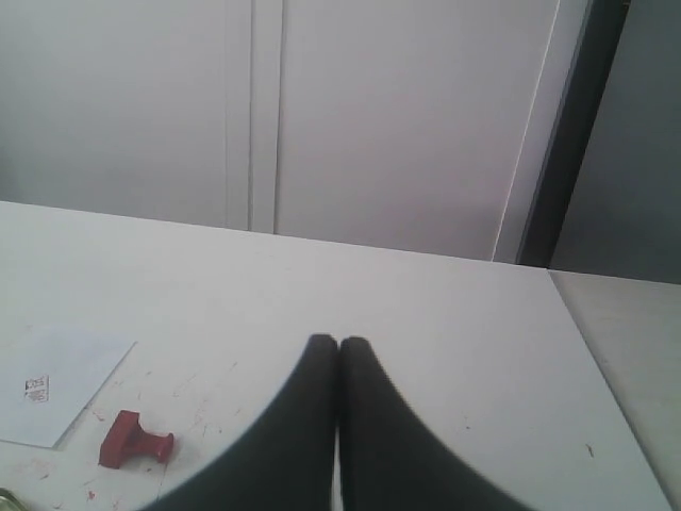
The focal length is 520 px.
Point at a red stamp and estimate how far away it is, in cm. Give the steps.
Pixel: (133, 441)
Edges: (107, 432), (164, 463)
Apparent size = √((164 − 107)² + (463 − 432)²) = 65 px
Actual size ≈ 5.3 cm
Distance from the camera = focal length × actual size ÷ apparent size = 520 × 5.3 ÷ 65 = 42.4 cm
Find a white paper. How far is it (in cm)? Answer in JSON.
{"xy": [53, 397], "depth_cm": 50.3}
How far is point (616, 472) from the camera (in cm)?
47.5
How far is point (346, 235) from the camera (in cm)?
121.6
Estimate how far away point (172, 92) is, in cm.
112.0
